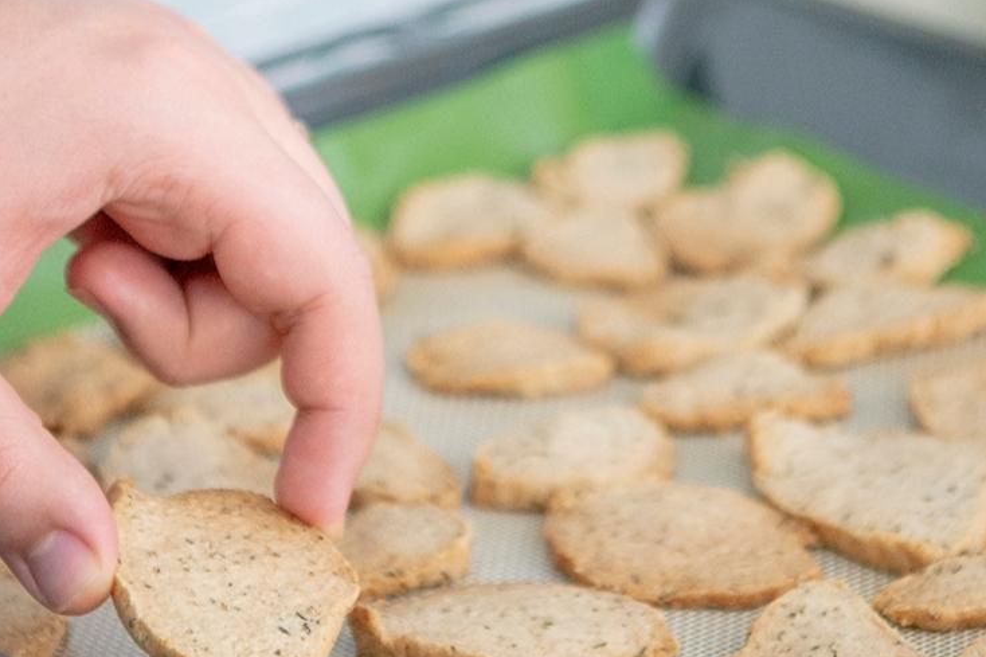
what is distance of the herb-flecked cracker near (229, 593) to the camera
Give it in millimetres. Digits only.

630

